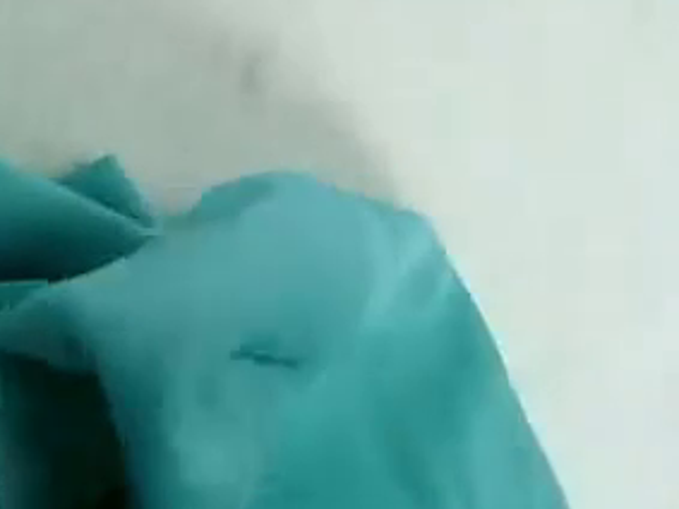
[request] Which one's nearer, the spot at [99, 466] or the spot at [572, 298]?
[reply] The spot at [99, 466].
[request] Determine whether the spot at [15, 114] is positioned at a distance of less than 90 millimeters from the camera.
[reply] No.
[request] Given 400 millimeters, is the spot at [670, 6] nearer the camera than that?
[reply] Yes.
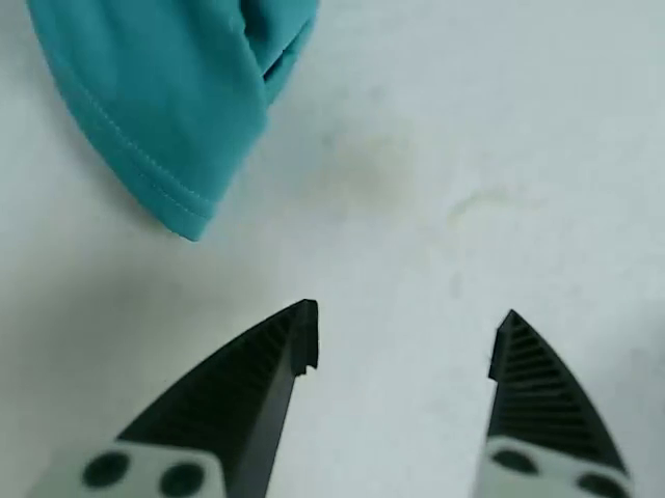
[request] Determine whether the spot at [294, 150] is positioned at a distance of less than 500 millimeters from the camera.
[reply] Yes.
[request] Given 400 millimeters, is the spot at [390, 368] nearer the camera than that?
[reply] Yes.
